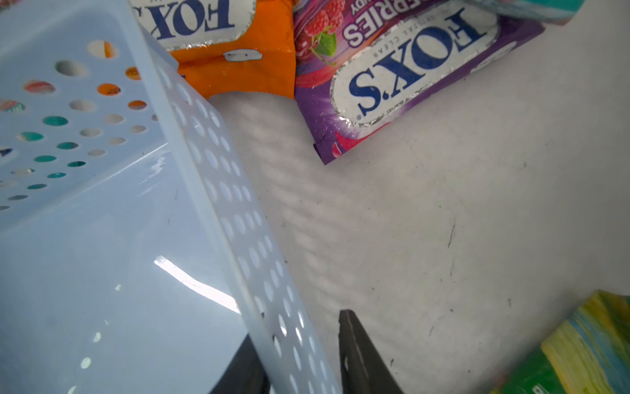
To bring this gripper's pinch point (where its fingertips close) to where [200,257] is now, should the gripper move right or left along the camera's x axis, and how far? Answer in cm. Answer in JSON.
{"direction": "left", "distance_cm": 7.1}

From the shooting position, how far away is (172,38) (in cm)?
12.0

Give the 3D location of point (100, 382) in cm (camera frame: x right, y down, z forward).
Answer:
(-14.2, 12.0, 15.3)

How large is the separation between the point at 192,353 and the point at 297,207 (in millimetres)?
116

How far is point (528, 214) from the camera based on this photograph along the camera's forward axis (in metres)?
0.14

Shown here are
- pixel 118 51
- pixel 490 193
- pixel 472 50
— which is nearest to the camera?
pixel 118 51

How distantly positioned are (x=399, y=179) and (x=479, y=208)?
5.2 centimetres

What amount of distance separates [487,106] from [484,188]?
1.87 inches

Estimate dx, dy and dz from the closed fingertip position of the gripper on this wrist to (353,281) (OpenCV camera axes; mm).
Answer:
(30, 1, 49)

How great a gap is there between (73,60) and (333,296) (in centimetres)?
16.2

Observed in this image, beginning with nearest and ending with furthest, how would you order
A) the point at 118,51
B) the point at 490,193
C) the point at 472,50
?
the point at 118,51, the point at 472,50, the point at 490,193

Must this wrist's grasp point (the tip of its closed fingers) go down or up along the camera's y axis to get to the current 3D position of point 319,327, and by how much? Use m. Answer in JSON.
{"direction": "down", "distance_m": 0.030}

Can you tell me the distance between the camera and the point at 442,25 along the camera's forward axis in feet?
0.38

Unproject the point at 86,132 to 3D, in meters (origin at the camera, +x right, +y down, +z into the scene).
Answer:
(-0.111, -0.030, 0.111)

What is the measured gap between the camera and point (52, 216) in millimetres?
152

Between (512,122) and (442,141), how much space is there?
0.139ft

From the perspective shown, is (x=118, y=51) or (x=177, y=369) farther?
(x=177, y=369)

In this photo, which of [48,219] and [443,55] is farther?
[48,219]

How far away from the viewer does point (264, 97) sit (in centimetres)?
14.4

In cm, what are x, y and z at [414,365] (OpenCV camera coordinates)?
(7.0, 10.1, 14.2)

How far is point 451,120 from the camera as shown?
0.455ft

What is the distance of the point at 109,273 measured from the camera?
0.15 metres

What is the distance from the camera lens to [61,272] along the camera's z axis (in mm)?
153

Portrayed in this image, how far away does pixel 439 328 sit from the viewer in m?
0.14

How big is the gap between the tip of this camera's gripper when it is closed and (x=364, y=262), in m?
0.06
